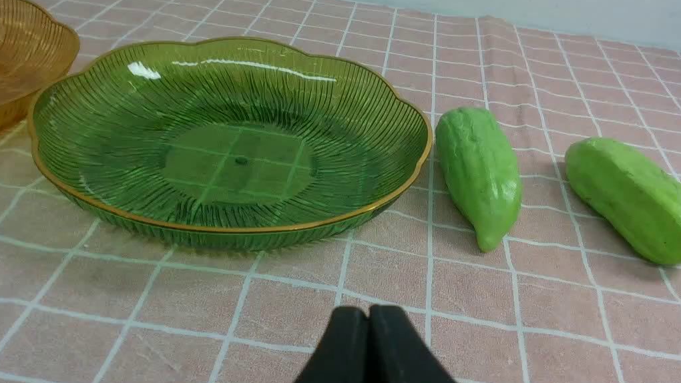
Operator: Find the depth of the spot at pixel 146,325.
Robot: 29.1 centimetres
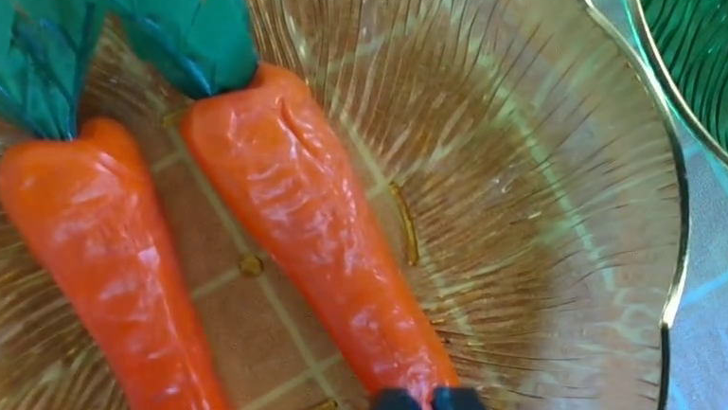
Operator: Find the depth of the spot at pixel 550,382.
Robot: 26.5 centimetres
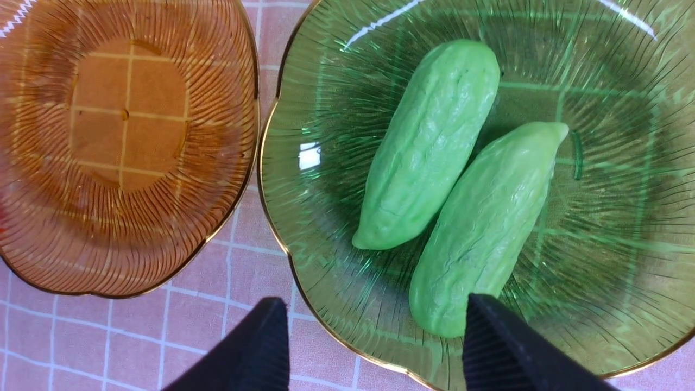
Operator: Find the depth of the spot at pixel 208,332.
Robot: 34.1 centimetres
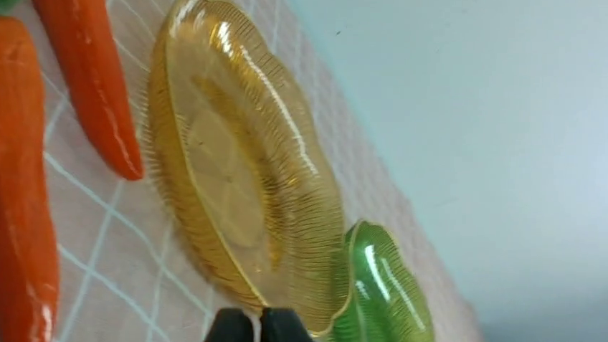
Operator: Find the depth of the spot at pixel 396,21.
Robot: 81.7 centimetres
